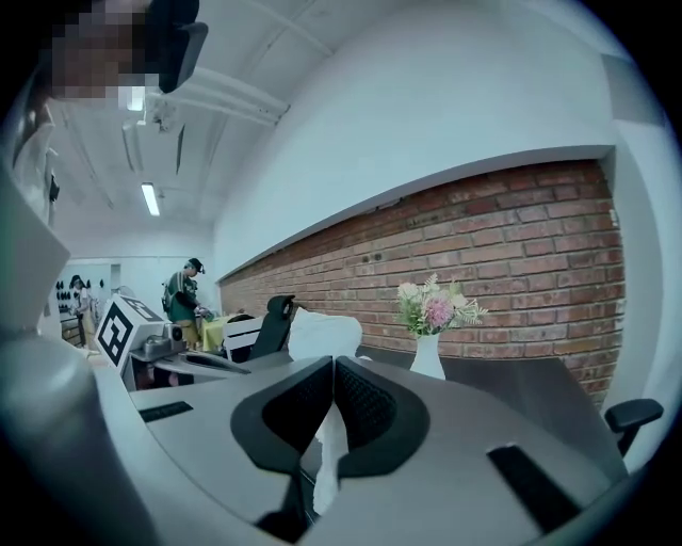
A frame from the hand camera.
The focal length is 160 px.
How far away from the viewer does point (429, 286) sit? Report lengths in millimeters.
324 mm
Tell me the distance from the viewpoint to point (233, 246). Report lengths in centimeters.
201.4 cm
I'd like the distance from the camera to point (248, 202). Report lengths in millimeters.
1598 mm
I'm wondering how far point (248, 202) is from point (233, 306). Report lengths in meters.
1.976 m
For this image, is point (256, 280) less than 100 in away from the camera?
Yes
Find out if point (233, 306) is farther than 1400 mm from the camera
Yes
